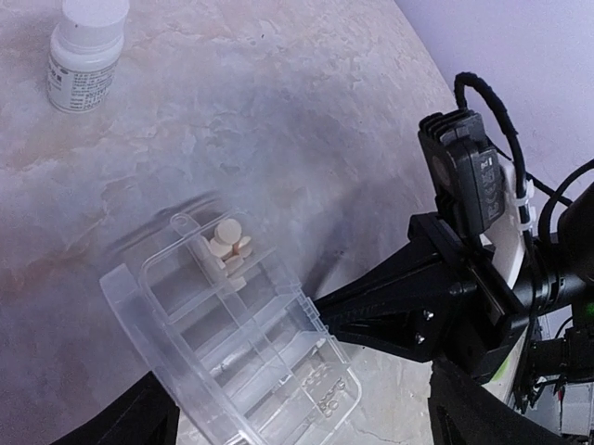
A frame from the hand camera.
Distance from the claw tips to the bottle is estimated at 144 mm.
Centering the claw on the pill near (x=227, y=232) means moving it 35 mm left and 13 mm up.
Along where the gripper points, the separation between its tips and the pill near (x=227, y=232) is 79 mm.
